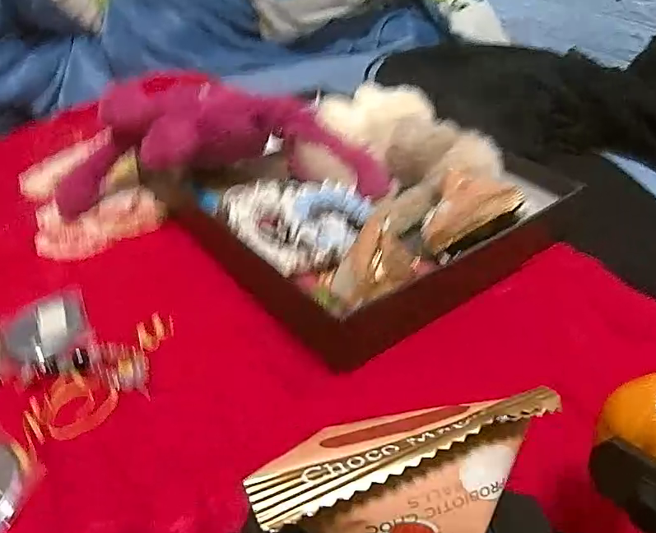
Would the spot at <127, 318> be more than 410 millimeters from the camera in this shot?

Nope

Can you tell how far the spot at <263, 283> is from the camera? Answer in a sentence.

By my estimate, the spot at <263, 283> is 274 millimeters from the camera.

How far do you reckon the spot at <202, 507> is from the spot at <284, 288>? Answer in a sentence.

The direct distance between the spot at <202, 507> and the spot at <284, 288> works out to 116 millimeters.

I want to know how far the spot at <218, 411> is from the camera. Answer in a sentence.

The scene depth at the spot at <218, 411> is 222 millimeters.

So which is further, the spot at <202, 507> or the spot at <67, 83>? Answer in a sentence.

Measured from the camera, the farther of the spot at <202, 507> and the spot at <67, 83> is the spot at <67, 83>.

